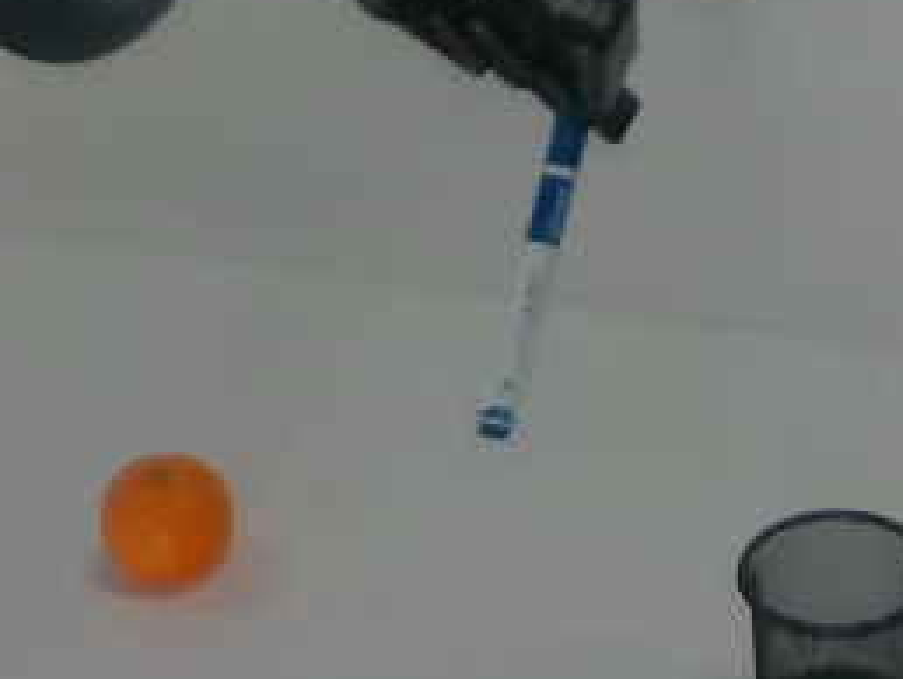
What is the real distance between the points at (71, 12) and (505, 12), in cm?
20.5
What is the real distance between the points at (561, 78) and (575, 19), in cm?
4.8
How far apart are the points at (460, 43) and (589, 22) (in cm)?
7.2
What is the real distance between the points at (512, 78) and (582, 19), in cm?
8.2
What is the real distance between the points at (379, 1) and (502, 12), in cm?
5.1
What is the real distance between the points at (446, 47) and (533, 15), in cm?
8.5
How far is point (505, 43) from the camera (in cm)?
80.1
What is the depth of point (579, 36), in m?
0.774
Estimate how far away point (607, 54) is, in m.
0.781
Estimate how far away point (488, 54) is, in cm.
83.6
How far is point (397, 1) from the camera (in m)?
0.764
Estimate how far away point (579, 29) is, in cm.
78.6
